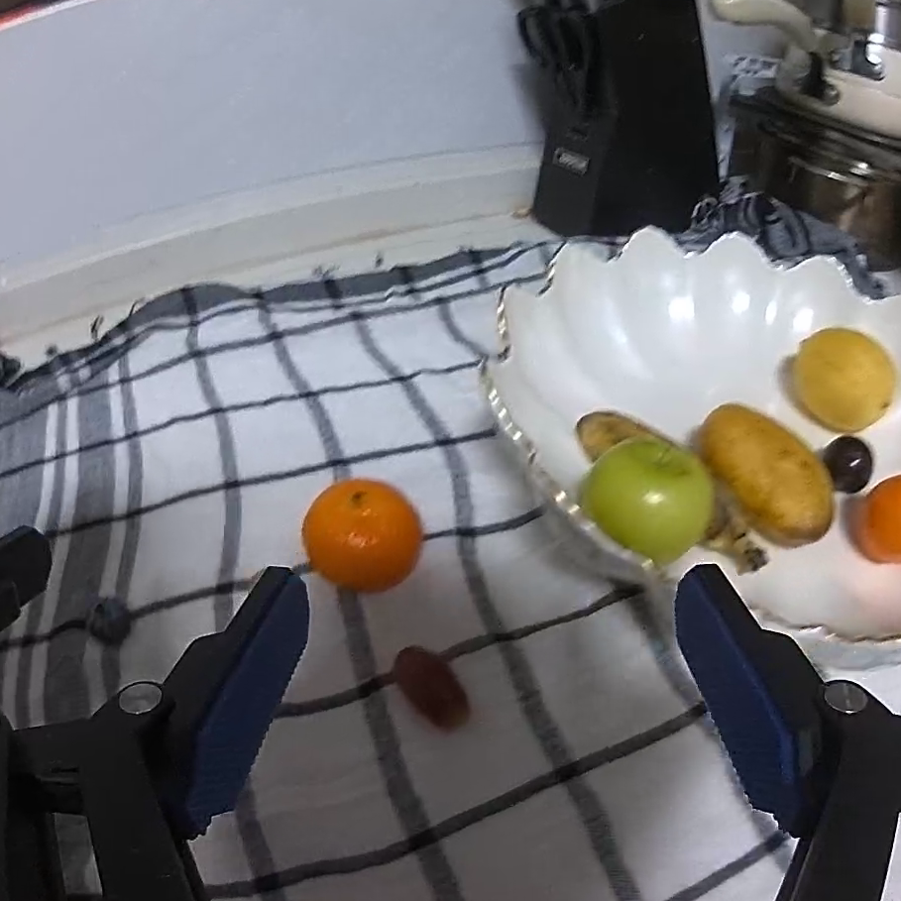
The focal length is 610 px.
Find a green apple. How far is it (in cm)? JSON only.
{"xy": [649, 490], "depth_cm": 20.9}
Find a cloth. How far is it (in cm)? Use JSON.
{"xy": [567, 852], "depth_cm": 15.7}
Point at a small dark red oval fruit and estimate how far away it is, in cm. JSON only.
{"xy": [423, 678], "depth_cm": 19.5}
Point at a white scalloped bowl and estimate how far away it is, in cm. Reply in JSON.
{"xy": [655, 333], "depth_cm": 35.1}
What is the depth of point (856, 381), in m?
0.279
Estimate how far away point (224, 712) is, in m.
0.072
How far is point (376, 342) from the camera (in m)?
0.380
